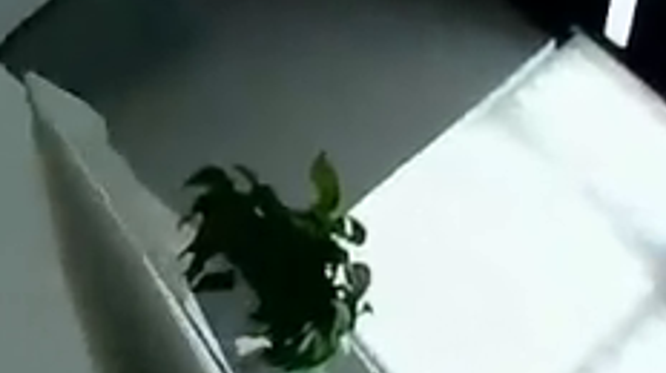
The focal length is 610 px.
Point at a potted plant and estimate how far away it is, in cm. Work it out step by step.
Pixel: (265, 251)
Endpoints: (268, 184), (287, 370)
Size in pixels = √((287 - 268)² + (370 - 184)²) = 187 px
Real size ≈ 32.0 cm
Depth = focal length · real size / size in pixels = 610 · 32.0 / 187 = 104.4 cm
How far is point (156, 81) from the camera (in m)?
3.344
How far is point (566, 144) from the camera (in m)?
2.514
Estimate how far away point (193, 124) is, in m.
3.153
